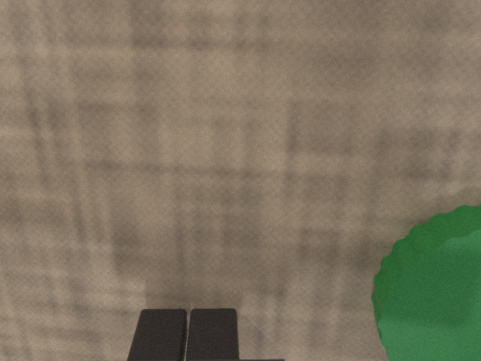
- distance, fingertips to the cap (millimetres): 77
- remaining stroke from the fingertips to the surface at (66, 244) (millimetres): 7
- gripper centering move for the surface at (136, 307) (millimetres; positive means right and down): -17, +0
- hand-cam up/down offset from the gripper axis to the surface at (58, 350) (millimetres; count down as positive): +21
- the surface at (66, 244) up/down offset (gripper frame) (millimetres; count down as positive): -22
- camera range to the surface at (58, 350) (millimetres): 155
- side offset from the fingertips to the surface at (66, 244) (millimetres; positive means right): -36
